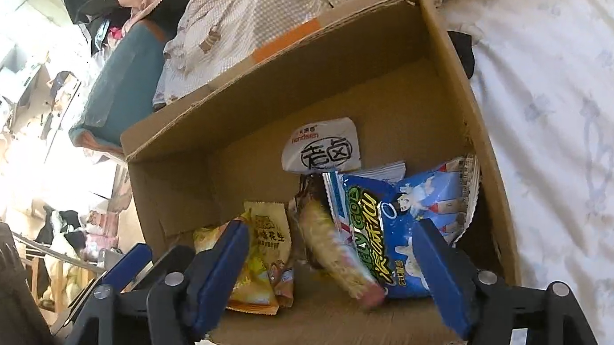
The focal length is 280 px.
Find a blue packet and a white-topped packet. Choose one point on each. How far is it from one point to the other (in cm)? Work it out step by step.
Blue packet: at (399, 226), depth ≈ 15.6 cm
White-topped packet: at (328, 150), depth ≈ 23.0 cm
Offset in the image plane ≈ 6.3 cm
Depth offset = 23.0 - 15.6 = 7.4 cm
Distance = sqrt(offset in the image plane^2 + depth offset^2) = sqrt(6.3^2 + 7.4^2) = 9.7 cm
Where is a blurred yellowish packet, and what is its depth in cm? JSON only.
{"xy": [337, 252], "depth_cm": 19.7}
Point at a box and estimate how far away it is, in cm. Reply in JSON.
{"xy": [484, 142], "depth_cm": 10.6}
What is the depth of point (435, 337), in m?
0.122
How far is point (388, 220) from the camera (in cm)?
15.9
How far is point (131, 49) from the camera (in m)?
0.563
